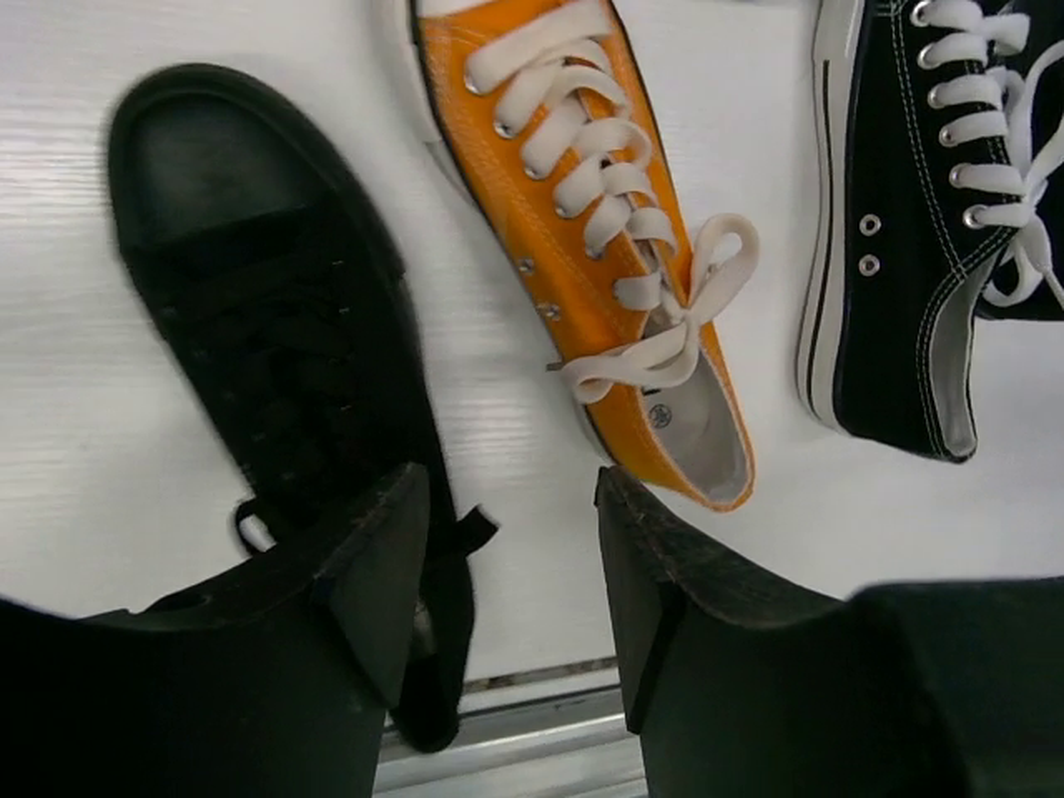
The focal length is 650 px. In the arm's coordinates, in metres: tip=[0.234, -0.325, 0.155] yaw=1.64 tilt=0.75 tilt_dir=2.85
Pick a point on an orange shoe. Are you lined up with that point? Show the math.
Orange shoe: at (526, 95)
Going straight down, the gripper lands at: (433, 395)
Error right in the image ≈ 0.029 m
Error up in the image ≈ 0.104 m
Image right, in the arm's axes = (cos(yaw), sin(yaw)) = (cos(1.64), sin(1.64)) = (-0.069, 0.998)
Image up, in the arm's axes = (-sin(yaw), cos(yaw)) = (-0.998, -0.069)
Move = error right * image right + error up * image up = 0.029 * (-0.069, 0.998) + 0.104 * (-0.998, -0.069) = (-0.106, 0.022) m
New position = tip + move = (0.234, -0.325) + (-0.106, 0.022) = (0.128, -0.303) m
Length of the move = sqrt((-0.106)^2 + 0.022^2) = 0.108 m
Lined up (within 0.02 m)? 0.108 >= 0.02, so no
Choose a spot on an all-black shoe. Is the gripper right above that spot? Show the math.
All-black shoe: at (256, 248)
Going straight down, the gripper lands at: (433, 395)
Error right in the image ≈ -0.057 m
Error up in the image ≈ 0.055 m
Image right, in the arm's axes = (cos(yaw), sin(yaw)) = (cos(1.64), sin(1.64)) = (-0.069, 0.998)
Image up, in the arm's axes = (-sin(yaw), cos(yaw)) = (-0.998, -0.069)
Move = error right * image right + error up * image up = -0.057 * (-0.069, 0.998) + 0.055 * (-0.998, -0.069) = (-0.051, -0.061) m
New position = tip + move = (0.234, -0.325) + (-0.051, -0.061) = (0.183, -0.386) m
Length of the move = sqrt((-0.051)^2 + (-0.061)^2) = 0.080 m
Lined up (within 0.02 m)? 0.080 >= 0.02, so no
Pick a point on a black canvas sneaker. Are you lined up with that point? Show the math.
Black canvas sneaker: at (921, 190)
Going straight down, the gripper lands at: (433, 395)
Error right in the image ≈ 0.199 m
Error up in the image ≈ 0.079 m
Image right, in the arm's axes = (cos(yaw), sin(yaw)) = (cos(1.64), sin(1.64)) = (-0.069, 0.998)
Image up, in the arm's axes = (-sin(yaw), cos(yaw)) = (-0.998, -0.069)
Move = error right * image right + error up * image up = 0.199 * (-0.069, 0.998) + 0.079 * (-0.998, -0.069) = (-0.093, 0.193) m
New position = tip + move = (0.234, -0.325) + (-0.093, 0.193) = (0.141, -0.132) m
Length of the move = sqrt((-0.093)^2 + 0.193^2) = 0.214 m
Lined up (within 0.02 m)? 0.214 >= 0.02, so no
